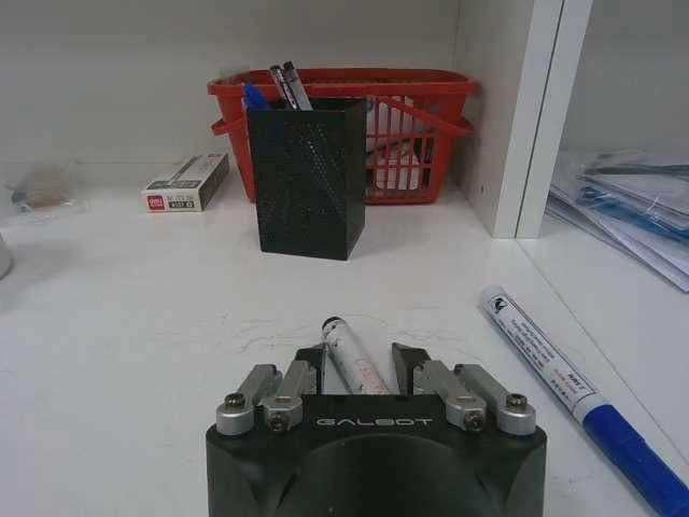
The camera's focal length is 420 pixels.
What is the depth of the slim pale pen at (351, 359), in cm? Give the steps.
Physical size ≈ 1.8 cm
Edge pixels: (336, 369), (366, 351)
Apparent size = √((366 − 336)² + (369 − 351)²) = 35 px
Depth = focal length × physical size ÷ apparent size = 420 × 1.8 ÷ 35 = 21.6 cm
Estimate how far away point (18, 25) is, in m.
0.51
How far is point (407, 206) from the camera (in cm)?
42.4
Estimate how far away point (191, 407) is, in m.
0.20
